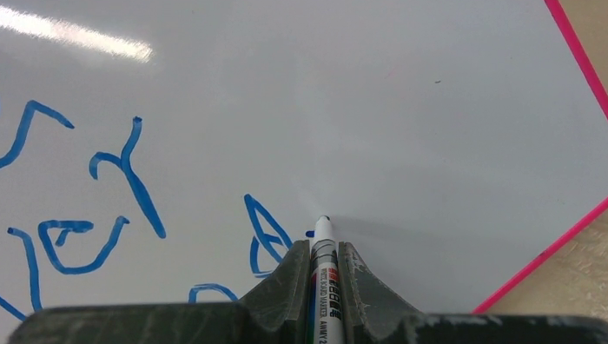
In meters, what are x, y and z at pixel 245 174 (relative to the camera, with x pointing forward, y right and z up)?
(0.174, -0.026, -0.001)

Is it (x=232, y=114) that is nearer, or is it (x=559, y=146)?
(x=232, y=114)

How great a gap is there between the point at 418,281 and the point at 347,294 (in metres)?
0.12

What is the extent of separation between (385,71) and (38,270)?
0.18m

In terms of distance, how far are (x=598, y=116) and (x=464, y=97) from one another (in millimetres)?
78

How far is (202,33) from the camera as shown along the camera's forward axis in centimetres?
15.7

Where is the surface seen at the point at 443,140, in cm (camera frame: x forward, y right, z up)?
(17.8, 6.7, 1.5)

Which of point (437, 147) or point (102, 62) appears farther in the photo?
point (437, 147)

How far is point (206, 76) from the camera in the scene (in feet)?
0.53

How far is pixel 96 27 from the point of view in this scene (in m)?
0.15

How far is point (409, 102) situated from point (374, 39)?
0.03m

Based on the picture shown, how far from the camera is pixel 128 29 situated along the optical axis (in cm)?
15.4

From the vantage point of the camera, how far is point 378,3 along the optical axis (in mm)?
160

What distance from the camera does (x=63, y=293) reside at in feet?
0.59

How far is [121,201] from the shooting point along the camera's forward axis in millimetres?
173

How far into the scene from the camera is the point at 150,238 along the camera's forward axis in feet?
0.58

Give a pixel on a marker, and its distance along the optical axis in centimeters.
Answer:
[328,321], 9.1 centimeters

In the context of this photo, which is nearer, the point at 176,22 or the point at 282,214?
the point at 176,22
